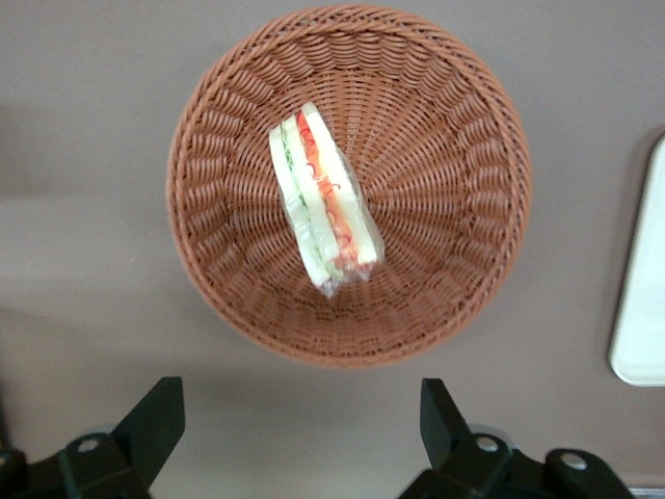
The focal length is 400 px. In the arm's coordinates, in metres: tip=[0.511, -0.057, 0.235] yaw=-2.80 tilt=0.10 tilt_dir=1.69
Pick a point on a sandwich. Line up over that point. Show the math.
Sandwich: at (323, 203)
Spot straight below the gripper: (318, 294)
Gap right in the picture ~ 0.002 m
Gap up in the picture ~ 0.054 m
Picture right, in the arm's axes = (cos(yaw), sin(yaw)) = (cos(-2.80), sin(-2.80)) = (-0.942, -0.335)
Picture up, in the arm's axes = (-sin(yaw), cos(yaw)) = (0.335, -0.942)
Move = gap right * picture right + gap up * picture up = 0.002 * (-0.942, -0.335) + 0.054 * (0.335, -0.942) = (0.016, -0.052) m
Target = tip + move = (0.511, -0.057) + (0.016, -0.052) = (0.527, -0.109) m
Length of the move = sqrt(0.016**2 + (-0.052)**2) = 0.054 m
Lined up before moving (within 0.02 m)? 0.054 >= 0.02, so no
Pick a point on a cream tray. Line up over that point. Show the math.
Cream tray: at (644, 301)
Spot straight below the gripper: (318, 294)
Gap right in the picture ~ 0.318 m
Gap up in the picture ~ -0.062 m
Picture right, in the arm's axes = (cos(yaw), sin(yaw)) = (cos(-2.80), sin(-2.80)) = (-0.942, -0.335)
Picture up, in the arm's axes = (-sin(yaw), cos(yaw)) = (0.335, -0.942)
Move = gap right * picture right + gap up * picture up = 0.318 * (-0.942, -0.335) + (-0.062) * (0.335, -0.942) = (-0.320, -0.048) m
Target = tip + move = (0.511, -0.057) + (-0.320, -0.048) = (0.191, -0.105) m
Length of the move = sqrt((-0.320)**2 + (-0.048)**2) = 0.324 m
Lined up before moving (within 0.02 m)? 0.324 >= 0.02, so no
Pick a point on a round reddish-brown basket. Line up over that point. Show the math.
Round reddish-brown basket: at (447, 261)
Spot straight below the gripper: (318, 294)
Gap right in the picture ~ 0.112 m
Gap up in the picture ~ -0.012 m (as if seen from straight overhead; perspective puts the point's pixel above the landing spot)
Picture right, in the arm's axes = (cos(yaw), sin(yaw)) = (cos(-2.80), sin(-2.80)) = (-0.942, -0.335)
Picture up, in the arm's axes = (-sin(yaw), cos(yaw)) = (0.335, -0.942)
Move = gap right * picture right + gap up * picture up = 0.112 * (-0.942, -0.335) + (-0.012) * (0.335, -0.942) = (-0.110, -0.026) m
Target = tip + move = (0.511, -0.057) + (-0.110, -0.026) = (0.401, -0.083) m
Length of the move = sqrt((-0.110)**2 + (-0.026)**2) = 0.113 m
Lined up before moving (within 0.02 m)? 0.113 >= 0.02, so no
